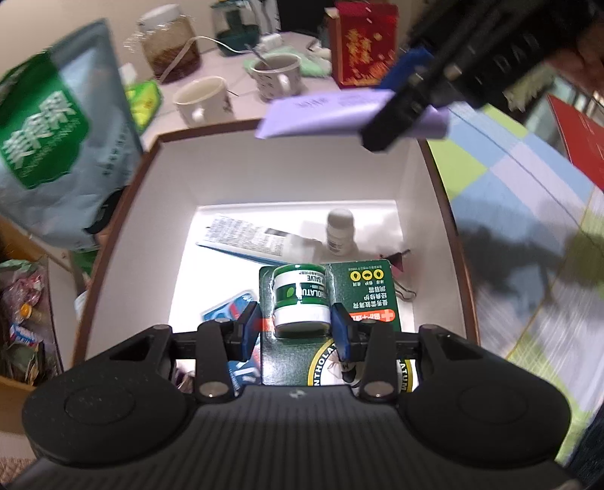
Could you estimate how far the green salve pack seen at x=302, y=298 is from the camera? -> About 14.3 cm
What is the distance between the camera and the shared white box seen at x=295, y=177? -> About 28.9 cm
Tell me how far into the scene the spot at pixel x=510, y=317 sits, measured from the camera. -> About 22.1 cm
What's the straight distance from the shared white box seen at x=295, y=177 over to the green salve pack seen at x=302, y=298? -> About 17.4 cm
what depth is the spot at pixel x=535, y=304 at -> About 22.2 cm
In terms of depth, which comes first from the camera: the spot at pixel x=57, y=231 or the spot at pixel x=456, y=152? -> The spot at pixel x=57, y=231
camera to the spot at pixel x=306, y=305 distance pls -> About 14.1 cm
